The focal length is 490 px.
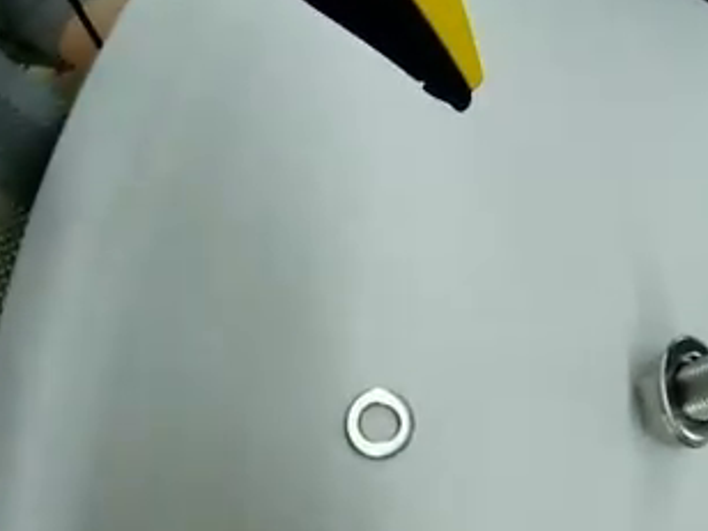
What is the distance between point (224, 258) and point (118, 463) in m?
0.068

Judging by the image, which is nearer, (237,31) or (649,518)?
(649,518)

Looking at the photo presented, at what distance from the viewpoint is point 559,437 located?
13.4 centimetres

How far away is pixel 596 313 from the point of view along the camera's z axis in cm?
15.4

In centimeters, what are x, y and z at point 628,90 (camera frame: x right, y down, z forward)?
(14.5, -9.9, 21.7)

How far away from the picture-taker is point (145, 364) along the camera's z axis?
0.128 metres

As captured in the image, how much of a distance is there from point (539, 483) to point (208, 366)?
4.06 inches

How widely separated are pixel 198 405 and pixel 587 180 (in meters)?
0.166

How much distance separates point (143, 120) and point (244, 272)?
0.257ft

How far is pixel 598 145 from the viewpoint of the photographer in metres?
0.191

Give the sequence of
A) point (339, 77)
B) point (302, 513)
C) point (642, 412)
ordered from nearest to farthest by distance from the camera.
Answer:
point (302, 513) → point (642, 412) → point (339, 77)

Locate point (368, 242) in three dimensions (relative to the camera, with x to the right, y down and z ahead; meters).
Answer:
(0.005, -0.007, 0.153)

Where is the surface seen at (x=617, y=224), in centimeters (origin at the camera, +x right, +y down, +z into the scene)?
(10.3, -2.1, 17.3)

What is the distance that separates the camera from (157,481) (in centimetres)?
11.4

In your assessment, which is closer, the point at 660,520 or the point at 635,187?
the point at 660,520

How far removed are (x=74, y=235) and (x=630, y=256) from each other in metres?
0.200

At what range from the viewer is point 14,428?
114 millimetres

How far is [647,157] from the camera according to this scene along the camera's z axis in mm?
195

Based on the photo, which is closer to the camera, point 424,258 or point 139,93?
point 424,258

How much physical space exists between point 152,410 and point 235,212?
0.067 metres

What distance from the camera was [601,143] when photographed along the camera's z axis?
19.2 centimetres

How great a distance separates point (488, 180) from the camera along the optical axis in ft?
0.562

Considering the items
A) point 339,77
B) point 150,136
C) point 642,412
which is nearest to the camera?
point 642,412
